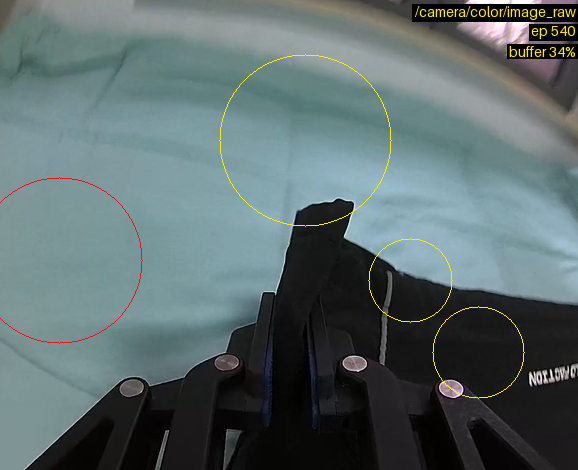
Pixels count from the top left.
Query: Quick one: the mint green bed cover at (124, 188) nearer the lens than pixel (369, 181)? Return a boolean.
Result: true
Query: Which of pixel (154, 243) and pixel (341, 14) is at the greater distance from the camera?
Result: pixel (341, 14)
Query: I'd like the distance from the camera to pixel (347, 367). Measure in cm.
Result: 7.3 cm
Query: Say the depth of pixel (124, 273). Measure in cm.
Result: 22.9 cm
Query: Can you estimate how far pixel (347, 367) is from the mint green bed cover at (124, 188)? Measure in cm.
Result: 29.6 cm
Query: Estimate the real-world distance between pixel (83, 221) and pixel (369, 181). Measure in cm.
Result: 35.5 cm
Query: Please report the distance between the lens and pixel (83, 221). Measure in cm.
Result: 24.8 cm
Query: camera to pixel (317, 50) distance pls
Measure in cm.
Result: 54.8 cm
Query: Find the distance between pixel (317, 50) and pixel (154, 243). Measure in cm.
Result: 50.9 cm
